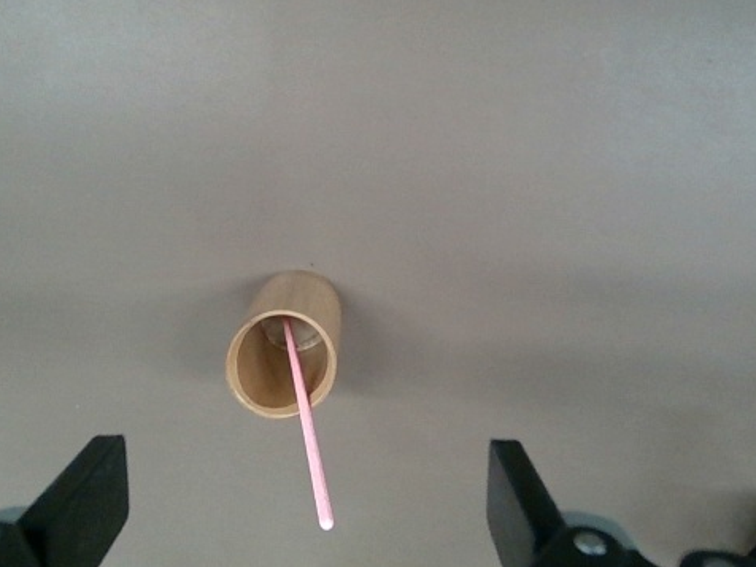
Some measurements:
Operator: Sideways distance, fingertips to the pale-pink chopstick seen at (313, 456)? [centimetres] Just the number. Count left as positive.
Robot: +1.4
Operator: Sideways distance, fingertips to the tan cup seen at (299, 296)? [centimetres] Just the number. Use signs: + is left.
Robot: +2.9
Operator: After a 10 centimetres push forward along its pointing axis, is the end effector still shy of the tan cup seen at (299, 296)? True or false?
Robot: True.
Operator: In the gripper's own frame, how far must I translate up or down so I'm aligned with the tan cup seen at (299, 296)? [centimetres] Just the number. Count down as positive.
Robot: +2.9
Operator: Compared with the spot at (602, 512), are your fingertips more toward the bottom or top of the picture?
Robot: Top.
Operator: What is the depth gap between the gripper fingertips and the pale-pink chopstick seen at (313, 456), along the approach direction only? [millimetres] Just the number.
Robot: 220
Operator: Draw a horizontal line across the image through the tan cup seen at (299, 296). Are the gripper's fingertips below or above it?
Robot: Below.
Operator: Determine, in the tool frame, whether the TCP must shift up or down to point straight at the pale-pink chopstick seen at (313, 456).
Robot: down
